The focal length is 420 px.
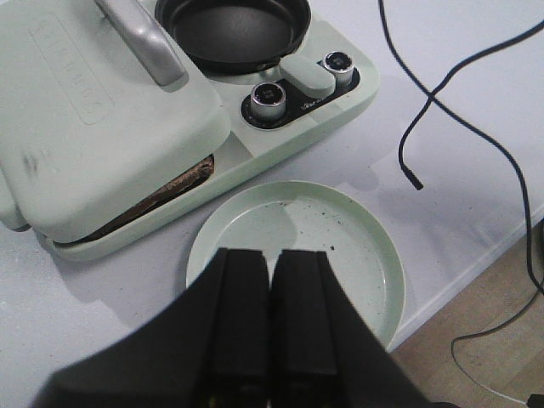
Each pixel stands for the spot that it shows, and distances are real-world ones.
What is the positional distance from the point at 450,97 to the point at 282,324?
485 mm

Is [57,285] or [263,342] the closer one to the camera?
[263,342]

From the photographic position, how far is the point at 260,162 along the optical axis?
0.382 meters

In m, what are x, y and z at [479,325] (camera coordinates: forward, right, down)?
(1.063, 0.521, 0.348)

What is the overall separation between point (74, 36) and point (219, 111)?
0.151m

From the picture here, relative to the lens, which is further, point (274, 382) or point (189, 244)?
point (189, 244)

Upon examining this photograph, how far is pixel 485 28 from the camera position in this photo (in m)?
0.572

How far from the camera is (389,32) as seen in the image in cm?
56.1

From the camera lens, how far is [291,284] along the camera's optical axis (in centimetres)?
9.2

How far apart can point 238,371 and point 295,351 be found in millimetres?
10

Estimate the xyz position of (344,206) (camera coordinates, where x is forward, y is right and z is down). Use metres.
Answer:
(0.403, 0.069, 0.019)

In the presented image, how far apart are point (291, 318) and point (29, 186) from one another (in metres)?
0.276

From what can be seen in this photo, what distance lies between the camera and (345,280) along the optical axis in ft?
1.221

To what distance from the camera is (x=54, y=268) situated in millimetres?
370

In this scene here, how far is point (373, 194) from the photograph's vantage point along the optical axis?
42.6 cm

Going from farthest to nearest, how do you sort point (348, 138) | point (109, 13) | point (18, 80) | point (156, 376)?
point (348, 138)
point (18, 80)
point (109, 13)
point (156, 376)

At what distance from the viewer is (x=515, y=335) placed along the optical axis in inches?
41.55

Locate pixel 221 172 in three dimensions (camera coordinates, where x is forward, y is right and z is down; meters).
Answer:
(0.359, -0.044, -0.012)

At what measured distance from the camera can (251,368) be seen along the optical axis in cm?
6.8

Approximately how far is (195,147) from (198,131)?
0.013 meters

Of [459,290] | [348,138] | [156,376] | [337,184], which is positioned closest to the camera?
[156,376]

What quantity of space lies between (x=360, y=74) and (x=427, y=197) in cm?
14.3

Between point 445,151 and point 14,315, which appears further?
point 445,151
